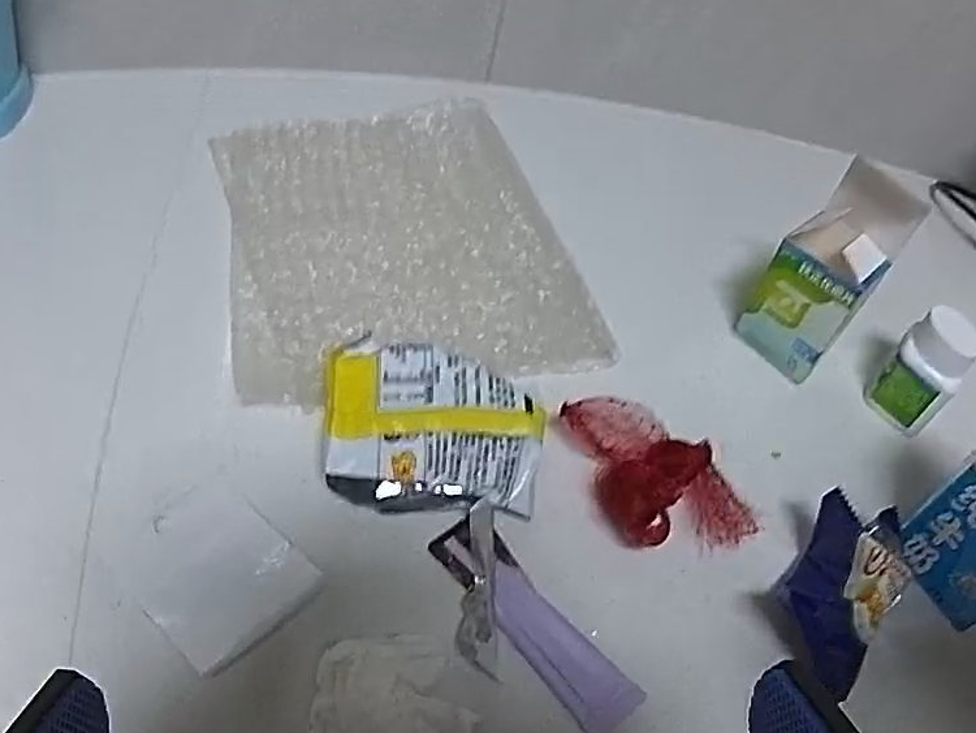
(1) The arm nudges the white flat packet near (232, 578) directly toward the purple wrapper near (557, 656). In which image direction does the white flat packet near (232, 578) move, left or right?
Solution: right
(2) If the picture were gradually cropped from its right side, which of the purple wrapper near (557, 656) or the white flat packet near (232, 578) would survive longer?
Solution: the white flat packet
